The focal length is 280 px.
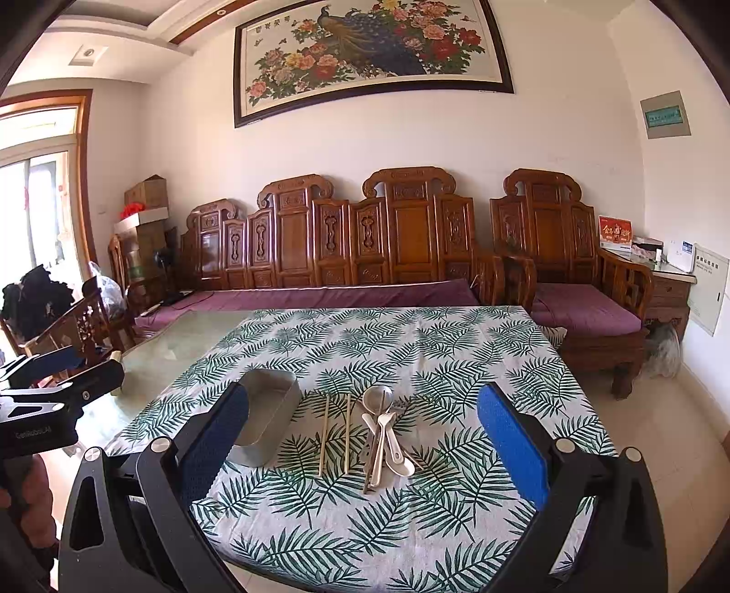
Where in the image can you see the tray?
(269, 418)

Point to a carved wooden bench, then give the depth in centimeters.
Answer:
(365, 246), 156.7 centimeters

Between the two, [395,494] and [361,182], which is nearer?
[395,494]

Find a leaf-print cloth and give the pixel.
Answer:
[410, 346]

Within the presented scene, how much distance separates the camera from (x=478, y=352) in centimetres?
63.2

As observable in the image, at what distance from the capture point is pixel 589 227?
1218 mm

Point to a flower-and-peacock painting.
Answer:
(369,49)

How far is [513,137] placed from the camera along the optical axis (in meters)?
1.235

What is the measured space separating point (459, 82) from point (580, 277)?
1.331 m

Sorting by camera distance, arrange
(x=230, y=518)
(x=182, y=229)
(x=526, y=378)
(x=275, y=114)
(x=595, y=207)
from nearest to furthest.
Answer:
1. (x=230, y=518)
2. (x=526, y=378)
3. (x=595, y=207)
4. (x=275, y=114)
5. (x=182, y=229)

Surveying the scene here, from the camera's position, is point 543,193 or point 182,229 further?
point 182,229

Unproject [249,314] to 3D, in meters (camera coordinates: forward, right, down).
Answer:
(1.017, -0.438, 0.024)

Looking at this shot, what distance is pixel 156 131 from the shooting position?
5.325ft

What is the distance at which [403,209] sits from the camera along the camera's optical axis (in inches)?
58.54

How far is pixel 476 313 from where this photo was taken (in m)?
0.840

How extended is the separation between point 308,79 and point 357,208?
953 mm

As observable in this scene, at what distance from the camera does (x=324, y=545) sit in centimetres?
25.2

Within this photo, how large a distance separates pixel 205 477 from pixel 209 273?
2112mm

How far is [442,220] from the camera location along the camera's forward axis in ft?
4.739

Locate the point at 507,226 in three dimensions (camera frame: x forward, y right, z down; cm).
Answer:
(137.0, 79.9, -44.9)

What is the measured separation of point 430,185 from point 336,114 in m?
0.732
